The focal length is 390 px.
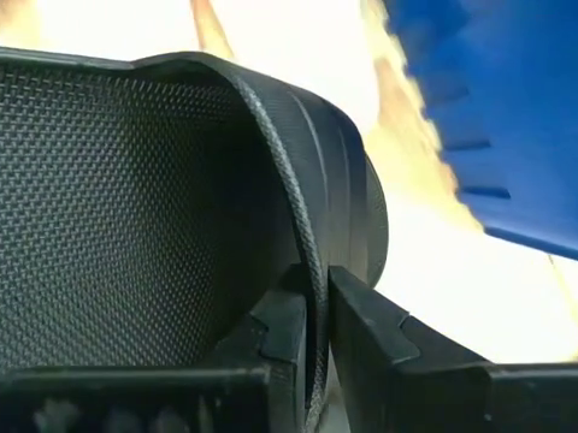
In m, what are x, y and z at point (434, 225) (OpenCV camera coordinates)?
(0.104, 0.006, 0.282)

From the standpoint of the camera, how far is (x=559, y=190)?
189 millimetres

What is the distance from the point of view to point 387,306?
0.080m

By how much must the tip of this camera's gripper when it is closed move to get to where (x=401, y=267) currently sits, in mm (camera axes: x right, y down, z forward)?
(70, 19, 172)

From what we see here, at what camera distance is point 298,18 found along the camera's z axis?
254 millimetres

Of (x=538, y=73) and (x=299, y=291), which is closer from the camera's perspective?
(x=299, y=291)

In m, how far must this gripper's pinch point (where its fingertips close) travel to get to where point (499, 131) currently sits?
0.156

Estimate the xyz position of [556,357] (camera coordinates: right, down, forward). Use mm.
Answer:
(210, 111, 307)

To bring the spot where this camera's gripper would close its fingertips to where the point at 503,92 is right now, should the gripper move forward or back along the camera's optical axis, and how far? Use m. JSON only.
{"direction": "forward", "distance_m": 0.081}

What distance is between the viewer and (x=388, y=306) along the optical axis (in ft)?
0.263

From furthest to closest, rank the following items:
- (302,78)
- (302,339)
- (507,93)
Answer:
(302,78), (507,93), (302,339)

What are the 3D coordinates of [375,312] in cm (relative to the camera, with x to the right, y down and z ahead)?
(1.7, 1.9, 7.7)

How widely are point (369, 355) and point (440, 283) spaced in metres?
0.237

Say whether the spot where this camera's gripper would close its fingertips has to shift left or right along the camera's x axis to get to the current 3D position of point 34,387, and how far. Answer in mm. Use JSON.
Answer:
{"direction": "left", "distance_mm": 34}

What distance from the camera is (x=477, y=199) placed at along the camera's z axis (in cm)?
26.3

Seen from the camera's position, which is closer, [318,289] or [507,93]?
[318,289]

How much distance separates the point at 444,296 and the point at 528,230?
0.262 feet

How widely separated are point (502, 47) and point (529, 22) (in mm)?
20

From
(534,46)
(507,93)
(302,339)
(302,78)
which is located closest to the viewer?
(302,339)

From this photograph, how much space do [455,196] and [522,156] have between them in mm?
82

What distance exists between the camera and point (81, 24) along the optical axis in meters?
0.240

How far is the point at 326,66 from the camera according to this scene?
258 millimetres

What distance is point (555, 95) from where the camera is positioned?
162 millimetres

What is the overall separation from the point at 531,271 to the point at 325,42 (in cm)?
22.7

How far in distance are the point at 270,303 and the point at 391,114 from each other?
221 mm

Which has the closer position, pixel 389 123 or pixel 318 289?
pixel 318 289

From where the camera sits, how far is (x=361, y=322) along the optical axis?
0.074m
